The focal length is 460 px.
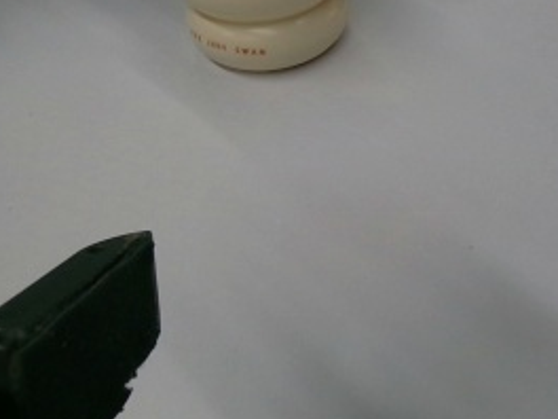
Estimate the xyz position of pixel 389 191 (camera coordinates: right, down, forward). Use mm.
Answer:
(54, -9, 219)

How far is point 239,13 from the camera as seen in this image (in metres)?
0.25

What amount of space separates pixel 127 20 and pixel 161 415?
28.3cm

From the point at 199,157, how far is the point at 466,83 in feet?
0.52

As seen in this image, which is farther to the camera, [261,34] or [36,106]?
[36,106]

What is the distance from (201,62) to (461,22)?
0.17 meters

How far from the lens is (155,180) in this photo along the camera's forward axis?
245 millimetres

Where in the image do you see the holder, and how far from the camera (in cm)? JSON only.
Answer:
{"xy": [261, 11], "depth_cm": 25.0}

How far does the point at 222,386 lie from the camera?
0.18 metres

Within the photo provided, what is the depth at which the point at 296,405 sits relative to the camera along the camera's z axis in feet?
0.55

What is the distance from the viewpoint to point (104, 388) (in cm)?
7.5

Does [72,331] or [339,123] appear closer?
[72,331]

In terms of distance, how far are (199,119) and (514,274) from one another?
0.609ft

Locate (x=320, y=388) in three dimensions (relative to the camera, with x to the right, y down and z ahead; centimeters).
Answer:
(1.6, 6.6, 16.9)

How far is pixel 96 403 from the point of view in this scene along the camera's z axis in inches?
2.89

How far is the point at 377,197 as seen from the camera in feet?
0.71

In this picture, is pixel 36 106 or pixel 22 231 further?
pixel 36 106

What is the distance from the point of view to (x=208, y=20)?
0.27 metres
